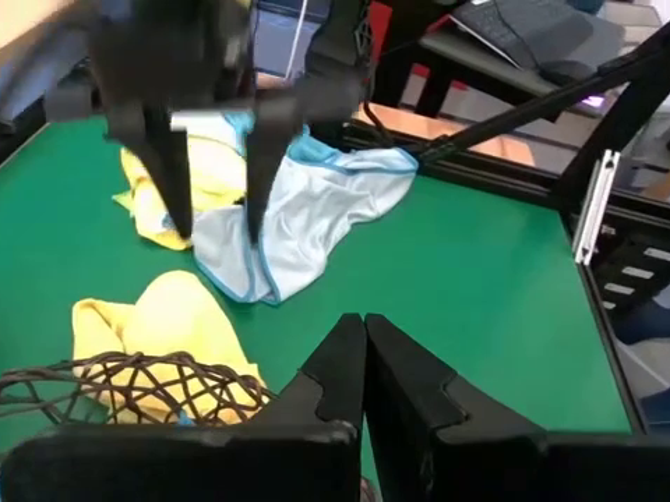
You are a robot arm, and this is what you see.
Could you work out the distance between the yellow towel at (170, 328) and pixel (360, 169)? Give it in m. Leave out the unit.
0.311
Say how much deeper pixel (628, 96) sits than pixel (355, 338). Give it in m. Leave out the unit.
0.471
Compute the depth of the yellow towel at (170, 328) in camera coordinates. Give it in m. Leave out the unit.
0.373
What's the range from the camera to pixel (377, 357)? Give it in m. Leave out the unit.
0.082
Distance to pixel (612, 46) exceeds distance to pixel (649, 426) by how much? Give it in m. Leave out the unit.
0.562
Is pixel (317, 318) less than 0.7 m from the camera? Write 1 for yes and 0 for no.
1
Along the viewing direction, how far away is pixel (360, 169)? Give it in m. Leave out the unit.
0.572
